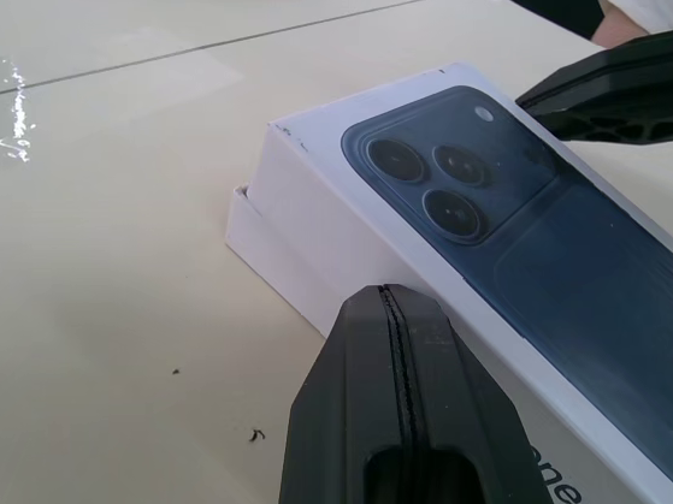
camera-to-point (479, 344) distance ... 9.2 centimeters
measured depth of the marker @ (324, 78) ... Not in the image
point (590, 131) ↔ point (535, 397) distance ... 10.7 centimeters
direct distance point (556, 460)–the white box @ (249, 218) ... 9.4 centimeters
